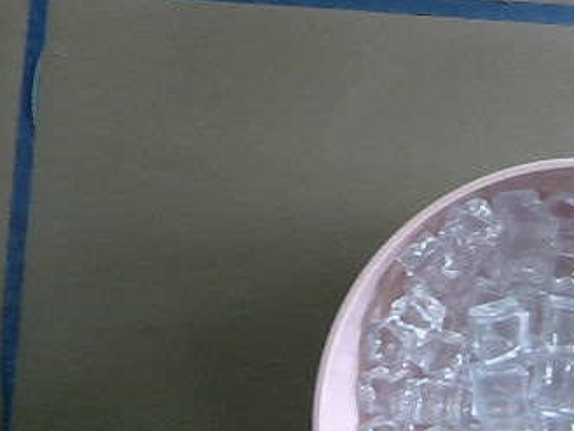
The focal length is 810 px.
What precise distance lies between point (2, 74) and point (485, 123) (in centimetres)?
24.4

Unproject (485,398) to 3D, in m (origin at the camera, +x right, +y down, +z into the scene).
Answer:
(0.085, 0.078, 0.349)

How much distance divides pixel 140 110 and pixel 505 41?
0.185 metres

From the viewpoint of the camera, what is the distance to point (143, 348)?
42.3cm

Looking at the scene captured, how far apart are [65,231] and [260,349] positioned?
0.115 metres

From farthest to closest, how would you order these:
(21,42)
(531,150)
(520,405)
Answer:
(21,42), (531,150), (520,405)

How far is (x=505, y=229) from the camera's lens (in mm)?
339

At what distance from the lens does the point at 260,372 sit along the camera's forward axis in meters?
0.417

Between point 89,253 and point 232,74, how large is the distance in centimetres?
11.6

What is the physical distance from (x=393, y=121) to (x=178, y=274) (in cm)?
13.2

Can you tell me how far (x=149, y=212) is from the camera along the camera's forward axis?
415 millimetres

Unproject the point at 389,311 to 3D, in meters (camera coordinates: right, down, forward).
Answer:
(0.045, 0.041, 0.353)

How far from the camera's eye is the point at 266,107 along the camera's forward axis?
402 millimetres

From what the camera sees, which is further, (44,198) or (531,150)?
(44,198)

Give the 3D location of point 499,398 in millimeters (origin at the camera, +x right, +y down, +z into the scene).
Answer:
(91, 78, 348)

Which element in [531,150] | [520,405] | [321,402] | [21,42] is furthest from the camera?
[21,42]

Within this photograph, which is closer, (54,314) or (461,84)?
(461,84)

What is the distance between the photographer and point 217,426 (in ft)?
1.388

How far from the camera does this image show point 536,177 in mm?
308

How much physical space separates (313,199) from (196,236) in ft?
0.202

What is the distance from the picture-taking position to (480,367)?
0.349 m

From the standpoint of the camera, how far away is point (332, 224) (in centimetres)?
40.4

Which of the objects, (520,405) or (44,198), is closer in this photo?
(520,405)
